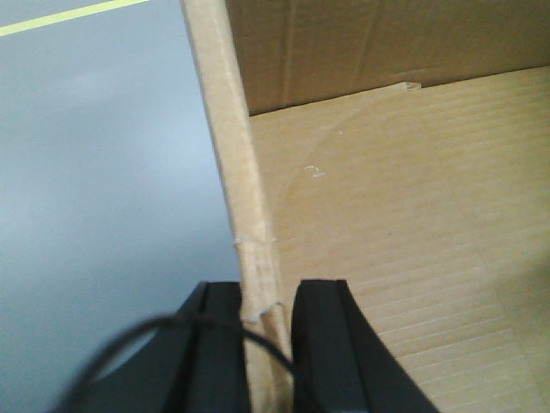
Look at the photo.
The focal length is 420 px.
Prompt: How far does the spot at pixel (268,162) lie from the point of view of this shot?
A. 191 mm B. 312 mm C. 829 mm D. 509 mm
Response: B

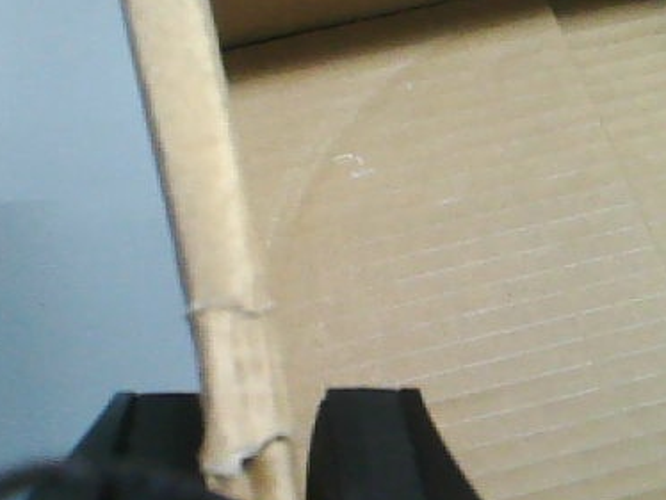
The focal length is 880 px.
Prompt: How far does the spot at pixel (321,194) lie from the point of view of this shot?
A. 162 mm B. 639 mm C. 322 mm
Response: C

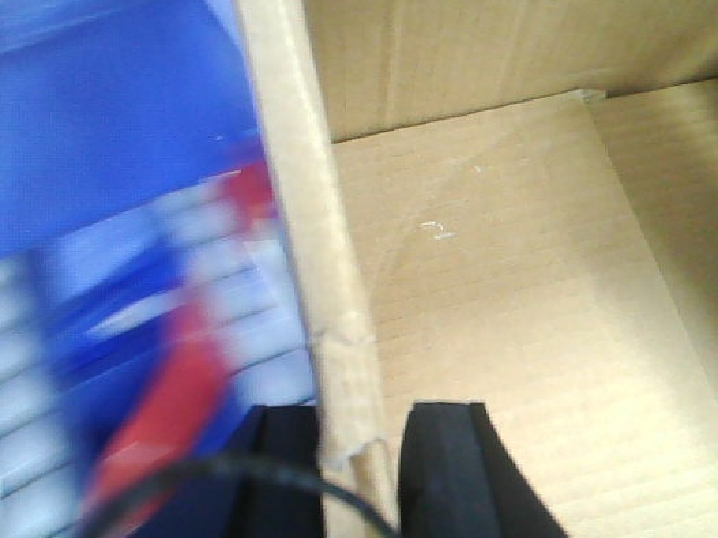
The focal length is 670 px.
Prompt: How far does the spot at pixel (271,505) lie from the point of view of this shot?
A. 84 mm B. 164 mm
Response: A

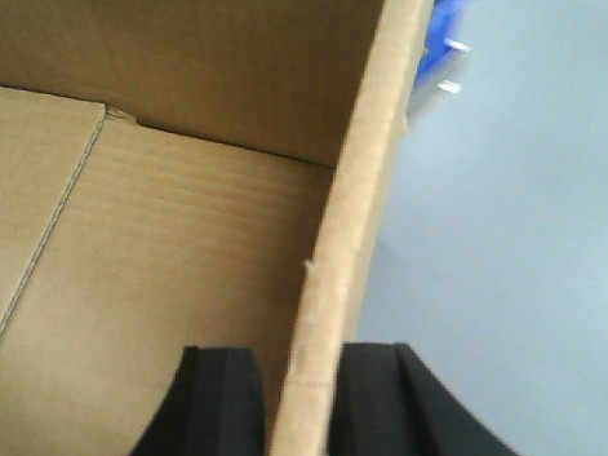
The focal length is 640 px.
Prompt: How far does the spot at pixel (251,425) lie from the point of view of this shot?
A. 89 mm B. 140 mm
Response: A

